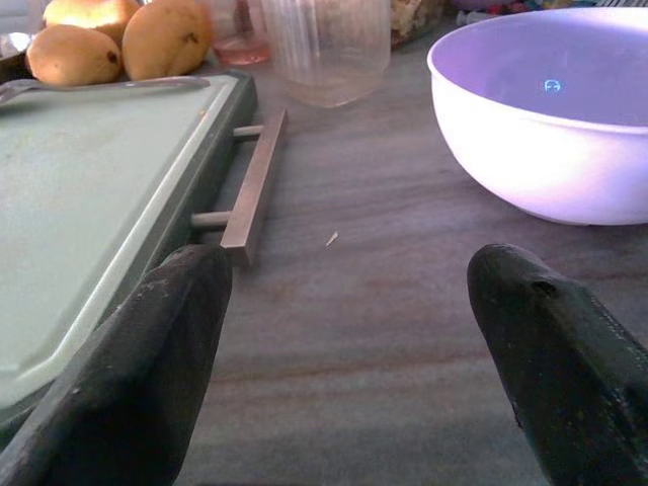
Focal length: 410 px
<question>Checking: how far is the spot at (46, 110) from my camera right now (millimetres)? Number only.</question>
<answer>298</answer>
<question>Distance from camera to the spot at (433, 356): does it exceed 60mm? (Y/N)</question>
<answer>Y</answer>
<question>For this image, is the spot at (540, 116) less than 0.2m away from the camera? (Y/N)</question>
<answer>Y</answer>
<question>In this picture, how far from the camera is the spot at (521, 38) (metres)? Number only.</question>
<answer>0.201</answer>
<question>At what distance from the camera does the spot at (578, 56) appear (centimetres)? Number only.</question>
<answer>19.8</answer>
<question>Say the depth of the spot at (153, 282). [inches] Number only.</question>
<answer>3.0</answer>
